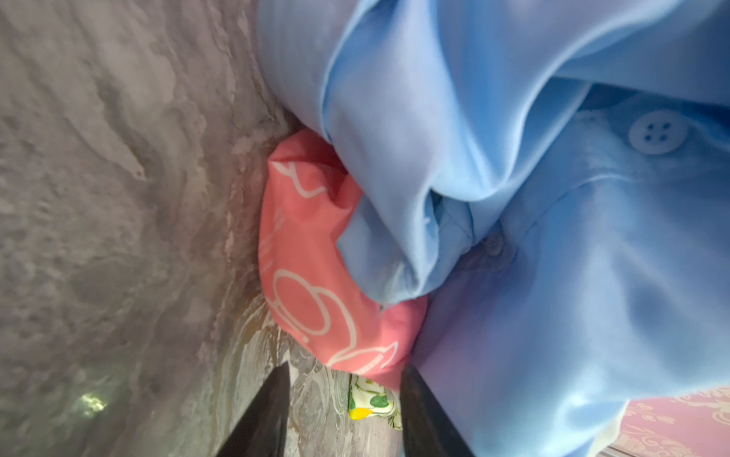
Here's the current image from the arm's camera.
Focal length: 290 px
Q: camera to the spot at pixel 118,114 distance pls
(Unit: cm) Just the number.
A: 6
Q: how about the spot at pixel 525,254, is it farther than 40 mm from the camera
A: yes
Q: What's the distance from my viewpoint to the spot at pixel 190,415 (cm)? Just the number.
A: 9
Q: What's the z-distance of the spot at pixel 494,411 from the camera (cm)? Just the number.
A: 10
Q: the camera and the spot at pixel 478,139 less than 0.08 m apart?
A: yes
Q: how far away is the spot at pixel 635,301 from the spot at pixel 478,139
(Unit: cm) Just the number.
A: 6
